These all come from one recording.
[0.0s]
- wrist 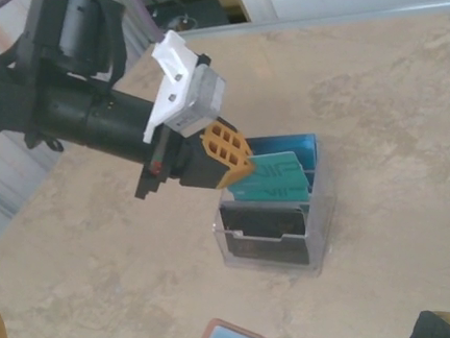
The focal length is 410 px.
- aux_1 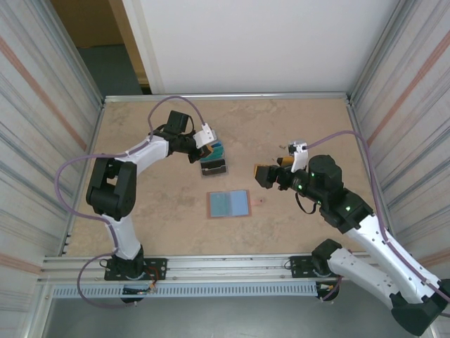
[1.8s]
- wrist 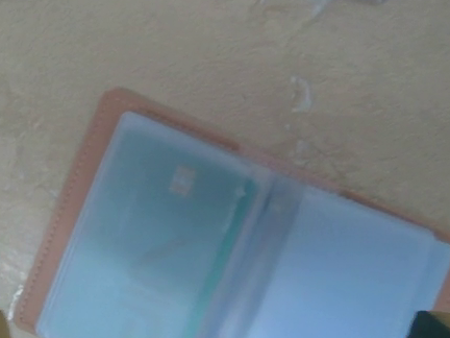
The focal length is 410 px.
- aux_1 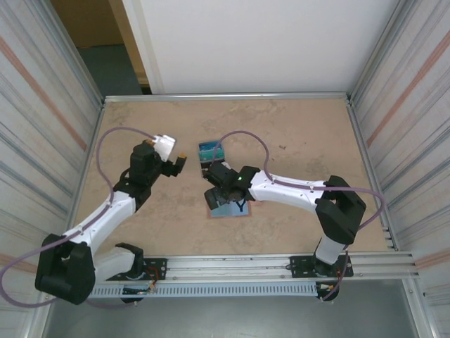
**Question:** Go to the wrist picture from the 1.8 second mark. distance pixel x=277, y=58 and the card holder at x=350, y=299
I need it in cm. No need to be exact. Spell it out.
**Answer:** Ten centimetres

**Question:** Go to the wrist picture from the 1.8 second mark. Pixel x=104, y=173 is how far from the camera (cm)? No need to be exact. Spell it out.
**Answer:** Sixteen centimetres

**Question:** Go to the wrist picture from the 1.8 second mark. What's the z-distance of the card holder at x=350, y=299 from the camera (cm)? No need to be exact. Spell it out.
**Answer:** Sixteen centimetres

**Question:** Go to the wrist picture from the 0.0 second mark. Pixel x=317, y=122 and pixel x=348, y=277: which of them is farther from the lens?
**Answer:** Pixel x=317, y=122

